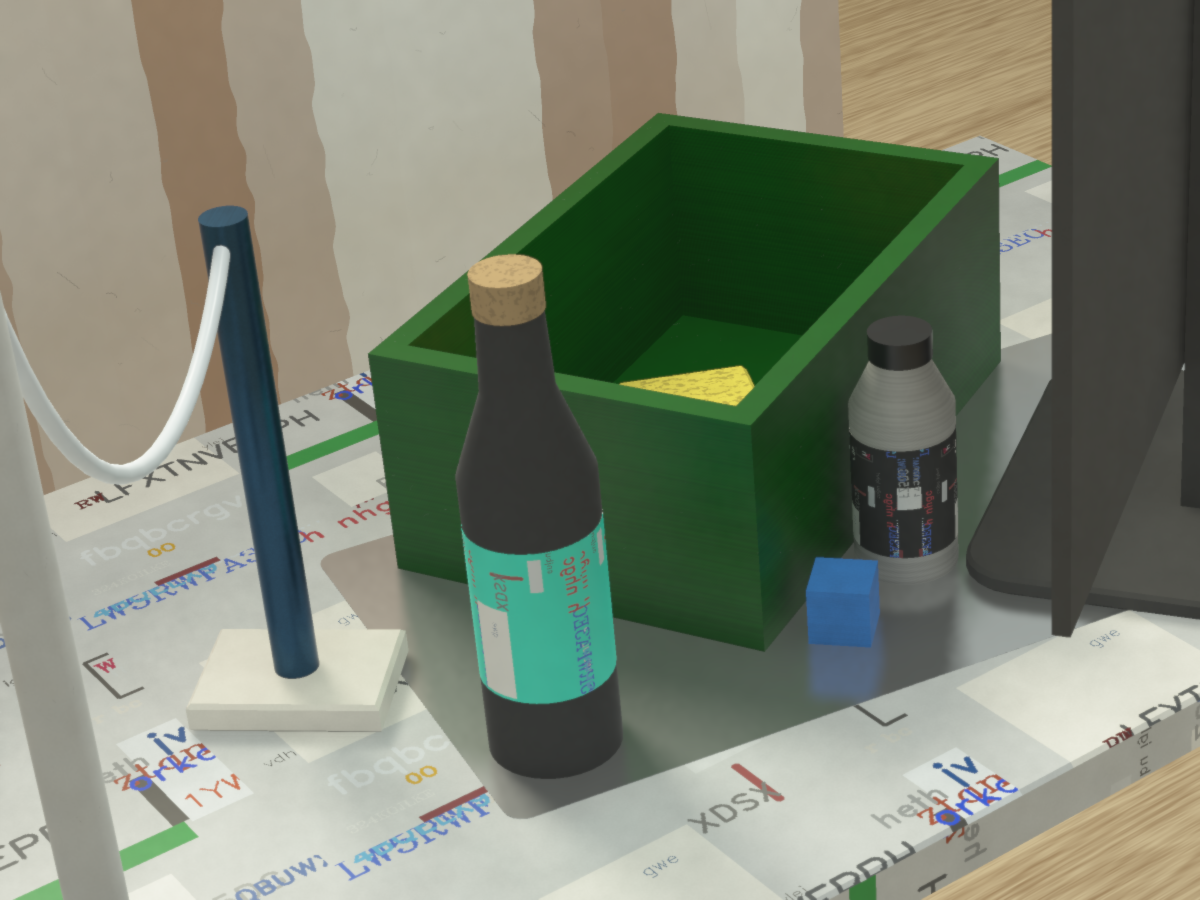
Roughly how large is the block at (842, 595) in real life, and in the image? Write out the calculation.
Actual size ≈ 4.0 cm
Edges: (840, 645), (845, 559)
Size in the image = sqrt((845 - 840)^2 + (645 - 559)^2) = 86 px
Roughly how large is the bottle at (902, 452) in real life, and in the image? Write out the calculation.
Actual size ≈ 12.9 cm
Edges: (899, 316), (906, 584)
Size in the image = sqrt((906 - 899)^2 + (584 - 316)^2) = 268 px
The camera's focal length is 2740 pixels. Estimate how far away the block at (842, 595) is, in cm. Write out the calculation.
Depth = focal length * actual size / size in the image = 2740 * 4.0 / 86 = 127.4 cm
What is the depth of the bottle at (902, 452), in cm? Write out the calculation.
Depth = focal length * actual size / size in the image = 2740 * 12.9 / 268 = 131.9 cm
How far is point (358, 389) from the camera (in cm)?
151.8
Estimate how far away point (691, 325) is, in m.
1.545
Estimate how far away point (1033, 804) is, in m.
1.163
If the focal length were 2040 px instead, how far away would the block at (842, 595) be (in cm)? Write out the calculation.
Depth = focal length * actual size / size in the image = 2040 * 4.0 / 86 = 94.9 cm
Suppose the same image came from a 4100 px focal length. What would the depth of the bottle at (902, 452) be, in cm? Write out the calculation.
Depth = focal length * actual size / size in the image = 4100 * 12.9 / 268 = 197.4 cm
